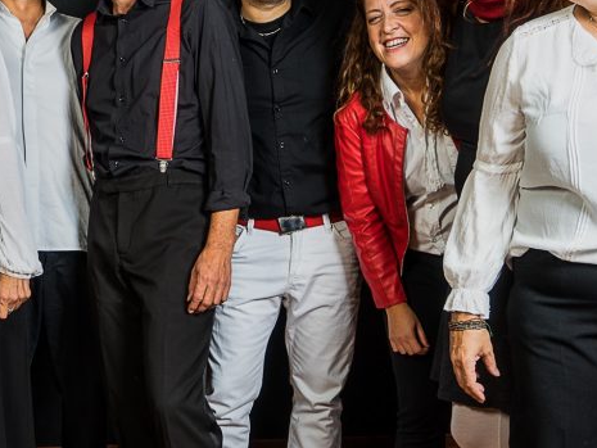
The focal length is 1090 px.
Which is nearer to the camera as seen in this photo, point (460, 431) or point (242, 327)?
point (460, 431)

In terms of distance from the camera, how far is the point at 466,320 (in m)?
2.14

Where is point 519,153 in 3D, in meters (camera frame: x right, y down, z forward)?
(0.41, -0.13, 2.10)

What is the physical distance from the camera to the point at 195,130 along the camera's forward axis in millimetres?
2602

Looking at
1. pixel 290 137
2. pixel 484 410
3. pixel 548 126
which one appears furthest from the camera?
pixel 290 137

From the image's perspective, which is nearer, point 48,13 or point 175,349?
point 175,349

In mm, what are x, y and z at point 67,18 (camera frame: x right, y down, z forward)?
(-671, -595, 3159)

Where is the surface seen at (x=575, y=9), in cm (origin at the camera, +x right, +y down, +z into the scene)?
(50, -39, 205)

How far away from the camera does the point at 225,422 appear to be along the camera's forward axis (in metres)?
2.91

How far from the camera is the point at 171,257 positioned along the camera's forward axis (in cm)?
254

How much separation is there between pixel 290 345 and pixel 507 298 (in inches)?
37.5

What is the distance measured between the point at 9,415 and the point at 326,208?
97 cm

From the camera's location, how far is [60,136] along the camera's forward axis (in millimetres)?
3028

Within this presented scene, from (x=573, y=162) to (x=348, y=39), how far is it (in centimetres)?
94

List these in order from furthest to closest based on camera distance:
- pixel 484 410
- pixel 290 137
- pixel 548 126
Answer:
1. pixel 290 137
2. pixel 484 410
3. pixel 548 126

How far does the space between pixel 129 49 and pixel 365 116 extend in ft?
1.95

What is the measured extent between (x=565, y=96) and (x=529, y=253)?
0.31m

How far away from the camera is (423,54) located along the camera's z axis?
259 centimetres

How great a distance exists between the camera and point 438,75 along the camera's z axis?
254 cm

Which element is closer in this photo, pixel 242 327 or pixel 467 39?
pixel 467 39

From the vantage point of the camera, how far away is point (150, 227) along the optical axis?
2545mm

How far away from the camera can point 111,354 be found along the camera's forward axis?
2.65 metres

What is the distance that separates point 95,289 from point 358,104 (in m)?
0.79
